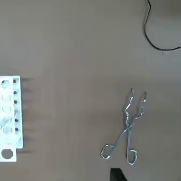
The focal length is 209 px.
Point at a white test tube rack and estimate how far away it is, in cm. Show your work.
Location: (1, 118)
Opposite edges: (1, 75), (5, 161)
Apparent size = sqrt((5 - 1)^2 + (161 - 75)^2) = 86 px
True size: about 22.5 cm
Depth = focal length * true size / apparent size = 209 * 22.5 / 86 = 54.7 cm
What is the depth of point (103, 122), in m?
0.628
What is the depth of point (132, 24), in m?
0.578
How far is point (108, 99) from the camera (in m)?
0.616
